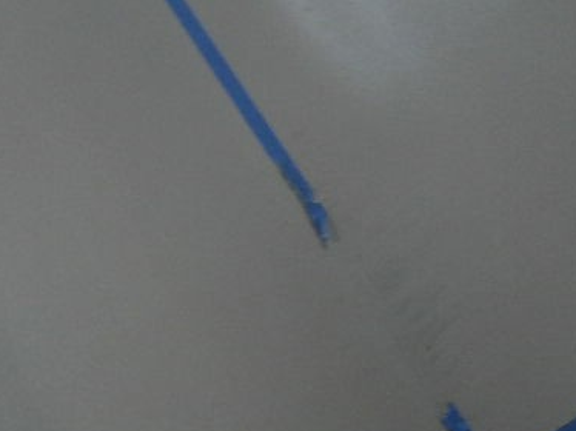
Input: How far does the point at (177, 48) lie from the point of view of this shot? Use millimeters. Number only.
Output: 433
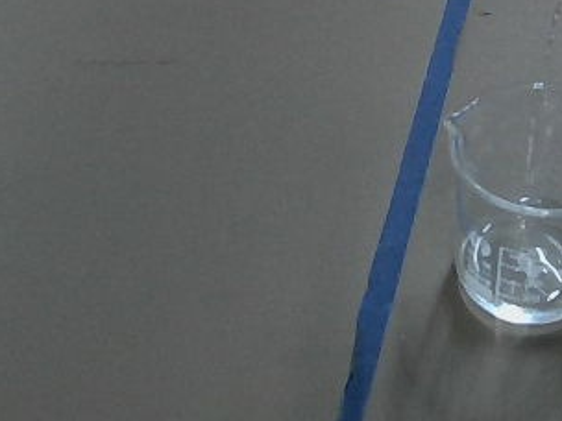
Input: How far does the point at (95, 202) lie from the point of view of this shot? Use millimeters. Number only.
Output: 314
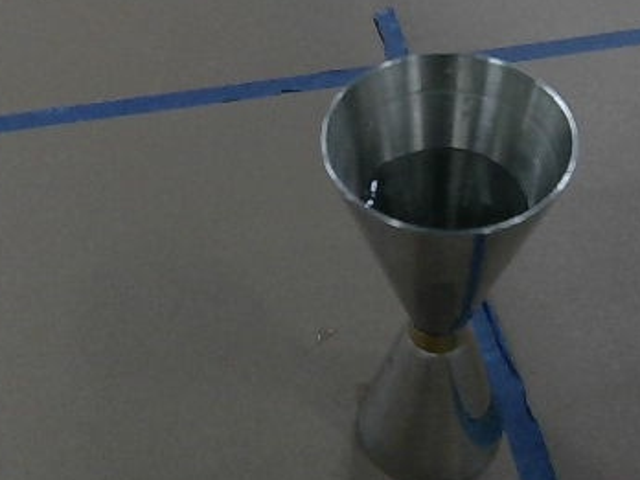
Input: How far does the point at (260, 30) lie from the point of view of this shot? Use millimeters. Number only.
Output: 365
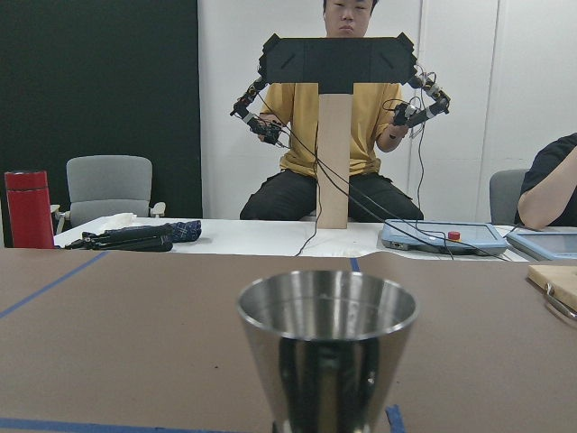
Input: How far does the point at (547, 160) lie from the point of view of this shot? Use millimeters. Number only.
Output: 1359
